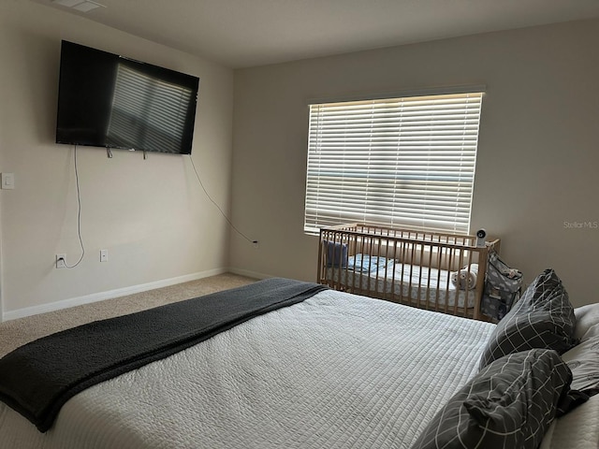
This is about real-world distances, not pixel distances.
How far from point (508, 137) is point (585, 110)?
1.78ft

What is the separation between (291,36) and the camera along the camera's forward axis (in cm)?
371

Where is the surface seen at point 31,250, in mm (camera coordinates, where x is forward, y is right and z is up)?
(3338, -2223, -213)

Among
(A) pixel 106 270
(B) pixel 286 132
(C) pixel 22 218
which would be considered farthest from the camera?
(B) pixel 286 132

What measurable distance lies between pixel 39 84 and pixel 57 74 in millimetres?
175

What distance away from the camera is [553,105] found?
10.4 feet

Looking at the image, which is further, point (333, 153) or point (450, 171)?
point (333, 153)

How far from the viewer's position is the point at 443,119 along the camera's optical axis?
3686 mm

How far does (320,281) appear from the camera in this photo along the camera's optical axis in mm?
3713

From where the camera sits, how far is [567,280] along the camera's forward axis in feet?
10.5

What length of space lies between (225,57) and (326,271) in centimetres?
265

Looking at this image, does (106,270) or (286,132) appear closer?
(106,270)

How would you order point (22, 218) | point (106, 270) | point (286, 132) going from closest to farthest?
point (22, 218), point (106, 270), point (286, 132)

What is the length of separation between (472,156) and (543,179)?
59cm

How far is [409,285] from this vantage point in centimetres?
323

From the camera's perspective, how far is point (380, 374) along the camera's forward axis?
4.66 feet

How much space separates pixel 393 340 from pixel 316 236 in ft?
9.06

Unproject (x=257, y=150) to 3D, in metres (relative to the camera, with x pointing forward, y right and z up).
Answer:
(4.88, -0.50, 0.90)

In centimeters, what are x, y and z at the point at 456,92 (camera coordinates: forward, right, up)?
(353, 137, 116)

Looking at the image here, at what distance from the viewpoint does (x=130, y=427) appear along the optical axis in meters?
1.07

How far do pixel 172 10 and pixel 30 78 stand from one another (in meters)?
1.26

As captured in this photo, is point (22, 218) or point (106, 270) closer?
point (22, 218)

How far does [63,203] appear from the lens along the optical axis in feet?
11.4
